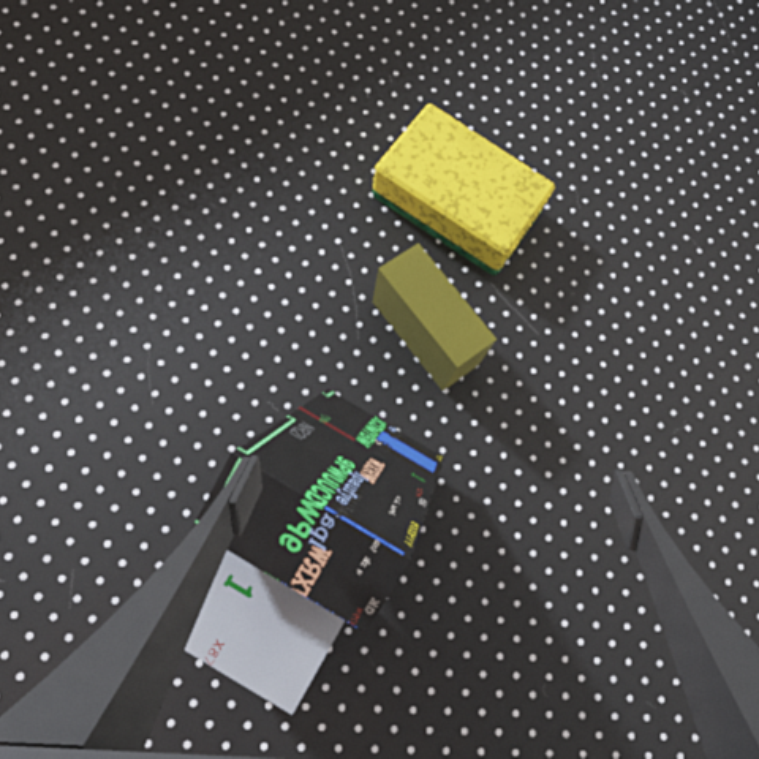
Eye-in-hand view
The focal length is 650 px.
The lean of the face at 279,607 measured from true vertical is 90 deg.
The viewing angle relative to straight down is 18 deg.
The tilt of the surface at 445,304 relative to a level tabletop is 0 deg.
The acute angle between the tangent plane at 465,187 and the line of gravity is 90 deg.
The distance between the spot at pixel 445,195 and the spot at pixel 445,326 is 0.082 metres.
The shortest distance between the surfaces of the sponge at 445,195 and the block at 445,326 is 0.030 metres.
